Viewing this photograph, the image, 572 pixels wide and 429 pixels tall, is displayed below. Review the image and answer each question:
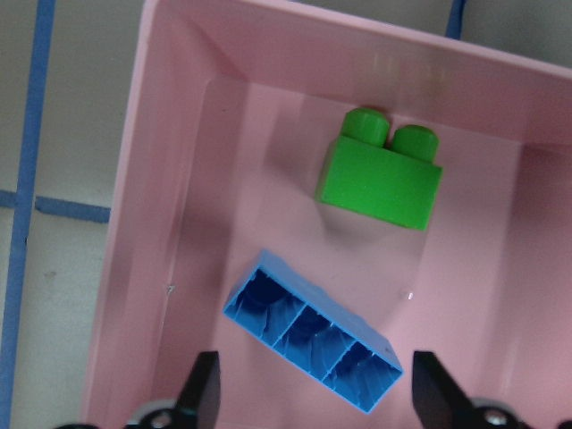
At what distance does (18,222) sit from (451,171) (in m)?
0.277

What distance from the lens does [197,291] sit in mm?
267

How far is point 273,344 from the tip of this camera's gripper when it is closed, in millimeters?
59

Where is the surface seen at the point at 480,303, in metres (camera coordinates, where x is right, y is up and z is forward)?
(0.130, -0.059, 0.280)

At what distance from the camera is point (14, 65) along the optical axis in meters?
0.249

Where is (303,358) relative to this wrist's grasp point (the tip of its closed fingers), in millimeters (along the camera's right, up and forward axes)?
(-4, -20, 64)

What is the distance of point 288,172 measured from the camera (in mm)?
263

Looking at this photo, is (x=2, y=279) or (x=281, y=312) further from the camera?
(x=2, y=279)

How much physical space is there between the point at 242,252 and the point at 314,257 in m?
0.046

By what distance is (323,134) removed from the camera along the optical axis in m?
0.262

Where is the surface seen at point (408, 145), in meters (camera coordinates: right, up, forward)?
(0.069, 0.041, 0.239)

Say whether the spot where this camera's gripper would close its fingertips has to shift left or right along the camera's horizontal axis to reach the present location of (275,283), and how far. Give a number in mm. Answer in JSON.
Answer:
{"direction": "left", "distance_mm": 20}

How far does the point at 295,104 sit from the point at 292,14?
10.2 cm

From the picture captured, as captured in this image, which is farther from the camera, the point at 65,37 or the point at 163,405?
the point at 65,37

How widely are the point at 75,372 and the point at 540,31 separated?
0.374 metres

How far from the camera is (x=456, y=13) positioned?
0.858 feet

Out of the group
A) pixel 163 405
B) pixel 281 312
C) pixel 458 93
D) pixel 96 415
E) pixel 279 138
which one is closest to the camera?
pixel 163 405

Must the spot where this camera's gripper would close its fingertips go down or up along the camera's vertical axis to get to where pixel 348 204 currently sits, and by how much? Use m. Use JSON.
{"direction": "up", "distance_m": 0.064}

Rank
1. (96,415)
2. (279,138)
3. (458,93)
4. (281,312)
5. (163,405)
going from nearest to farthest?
1. (163,405)
2. (96,415)
3. (458,93)
4. (281,312)
5. (279,138)

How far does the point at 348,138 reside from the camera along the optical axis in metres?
0.229

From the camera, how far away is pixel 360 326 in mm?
251

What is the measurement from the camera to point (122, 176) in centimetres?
15.9

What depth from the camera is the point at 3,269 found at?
26.1 centimetres

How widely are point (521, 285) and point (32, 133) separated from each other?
1.085 ft

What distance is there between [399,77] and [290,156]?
0.086m

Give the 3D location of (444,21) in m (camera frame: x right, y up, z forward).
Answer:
(0.099, 0.124, 0.262)

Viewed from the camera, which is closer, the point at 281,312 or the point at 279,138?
the point at 281,312
